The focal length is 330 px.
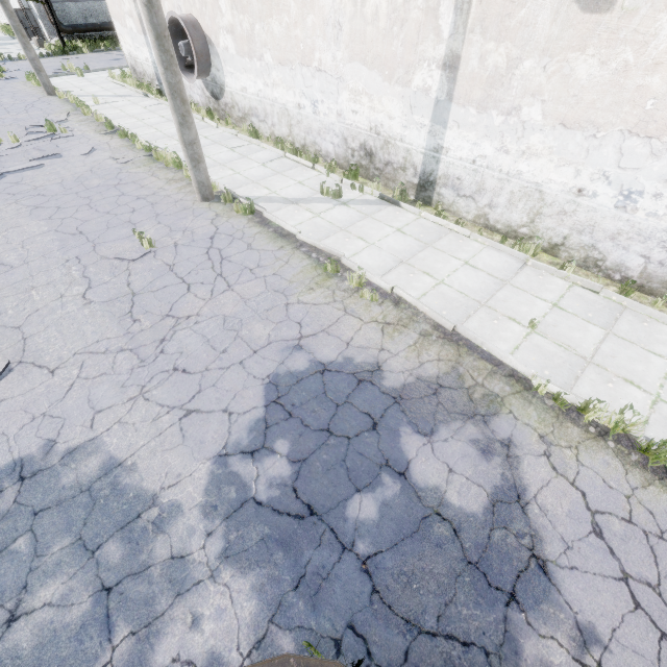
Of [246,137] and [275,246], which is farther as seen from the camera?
[246,137]

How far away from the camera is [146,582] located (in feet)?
12.0

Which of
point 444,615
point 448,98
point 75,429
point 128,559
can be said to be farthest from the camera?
point 448,98

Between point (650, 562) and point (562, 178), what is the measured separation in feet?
22.1

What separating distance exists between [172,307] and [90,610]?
4685 millimetres

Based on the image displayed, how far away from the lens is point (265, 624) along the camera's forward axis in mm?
3412

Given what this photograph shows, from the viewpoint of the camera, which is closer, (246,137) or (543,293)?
(543,293)

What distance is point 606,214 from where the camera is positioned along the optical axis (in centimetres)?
672

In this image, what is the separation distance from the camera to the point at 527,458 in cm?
459

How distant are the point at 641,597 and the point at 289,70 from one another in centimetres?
1425

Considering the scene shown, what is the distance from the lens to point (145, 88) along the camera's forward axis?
18.7m

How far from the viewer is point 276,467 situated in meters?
4.50

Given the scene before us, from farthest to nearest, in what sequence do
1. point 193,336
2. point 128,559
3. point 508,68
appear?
1. point 508,68
2. point 193,336
3. point 128,559

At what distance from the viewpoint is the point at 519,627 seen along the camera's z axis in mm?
3398

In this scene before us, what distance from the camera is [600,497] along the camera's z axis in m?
4.24

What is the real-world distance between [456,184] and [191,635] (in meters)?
9.86

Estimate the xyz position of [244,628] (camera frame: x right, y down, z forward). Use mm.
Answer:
(-906, 3004, 3391)

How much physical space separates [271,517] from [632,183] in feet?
27.4

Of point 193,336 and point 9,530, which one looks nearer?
point 9,530

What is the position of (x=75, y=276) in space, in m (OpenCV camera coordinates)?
(-5.66, -1.25, 7.32)

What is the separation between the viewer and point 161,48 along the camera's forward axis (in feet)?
23.7

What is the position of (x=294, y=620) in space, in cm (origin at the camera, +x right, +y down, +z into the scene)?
(-40, 296, 344)

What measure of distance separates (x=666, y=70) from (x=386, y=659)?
893cm
